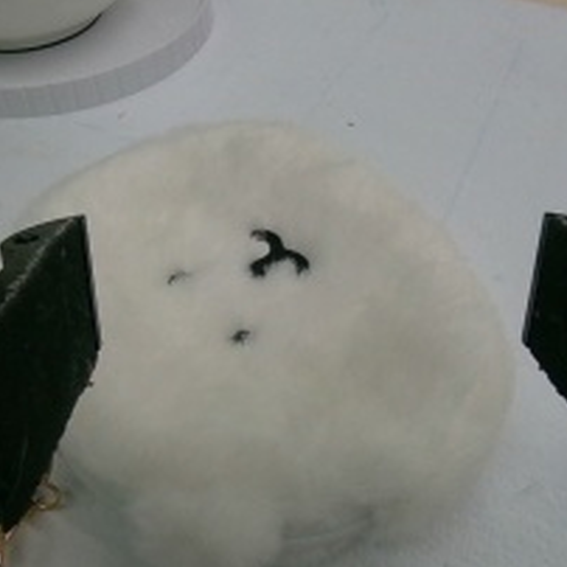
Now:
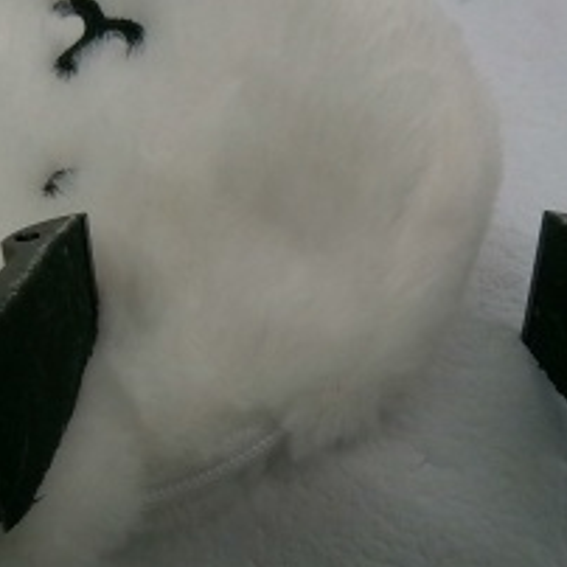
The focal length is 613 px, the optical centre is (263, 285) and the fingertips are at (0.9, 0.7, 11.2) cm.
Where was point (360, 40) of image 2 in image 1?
[444, 303]
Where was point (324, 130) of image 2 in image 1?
[416, 348]
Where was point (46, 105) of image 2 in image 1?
[243, 290]
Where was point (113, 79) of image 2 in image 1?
[287, 286]
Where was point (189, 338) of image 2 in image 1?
[327, 452]
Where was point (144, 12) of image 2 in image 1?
[312, 253]
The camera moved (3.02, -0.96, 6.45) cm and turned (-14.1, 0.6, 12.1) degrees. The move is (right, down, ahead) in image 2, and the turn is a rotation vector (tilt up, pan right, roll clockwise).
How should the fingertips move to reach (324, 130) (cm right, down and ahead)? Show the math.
Match in image 1: (416, 348)
Lens distortion: small
With the camera's turn undone = (416, 348) rotated by (14.1, -0.6, -12.1) degrees = (405, 164)
Parallax in x = 405 - 324 = 81 px
Pixels from centre = 405 - 263 = 142 px
Depth = (focal length × move right - pixels from centre × move ahead) / parallax = (613 × 3.02 - 142 × 6.45) / 81 = (1851.26 - 915.9) / 81 = 935.36 / 81 = 11.5 cm
Right of the camera = (x - centre x) × depth / focal length = (324 - 263) × 11.5 / 613 = 1.1 cm
Down from the camera = (y - centre y) × depth / focal length = (130 - 285) × 11.5 / 613 = -2.9 cm
Offset = (right, down, depth) - fingertips = (1.1, -2.9, 11.5) - (0.9, 0.7, 11.2) = (0.2, -3.6, 0.3) cm
Between the fingers? no
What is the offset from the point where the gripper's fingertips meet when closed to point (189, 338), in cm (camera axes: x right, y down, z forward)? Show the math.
Match in image 1: (327, 452)
Lens distortion: small
With the camera's turn undone = (327, 452) rotated by (14.1, -0.6, -12.1) degrees = (335, 282)
Parallax in x = 335 - 189 = 146 px
Pixels from centre = 335 - 263 = 72 px
Depth = (focal length × move right - pixels from centre × move ahead) / parallax = (613 × 3.02 - 72 × 6.45) / 146 = (1851.26 - 464.4) / 146 = 1386.86 / 146 = 9.5 cm
Right of the camera = (x - centre x) × depth / focal length = (189 - 263) × 9.5 / 613 = -1.1 cm
Down from the camera = (y - centre y) × depth / focal length = (338 - 285) × 9.5 / 613 = 0.8 cm
Offset = (right, down, depth) - fingertips = (-1.1, 0.8, 9.5) - (0.9, 0.7, 11.2) = (-2.0, 0.1, -1.7) cm
Between the fingers? maybe
